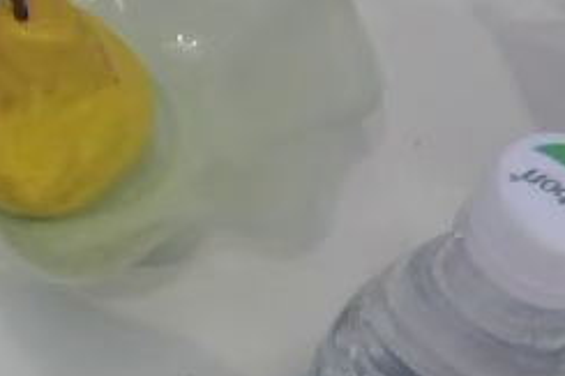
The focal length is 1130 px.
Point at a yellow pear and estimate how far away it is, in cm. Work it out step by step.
Pixel: (47, 107)
Edge pixels: (1, 211), (97, 19)
Apparent size = sqrt((97 - 1)**2 + (211 - 19)**2) = 215 px
Actual size ~ 7.1 cm
Distance = focal length * actual size / apparent size = 1130 * 7.1 / 215 = 37.3 cm
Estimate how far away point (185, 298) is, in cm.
40.3
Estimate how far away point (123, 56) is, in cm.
38.3
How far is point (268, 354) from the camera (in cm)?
39.5
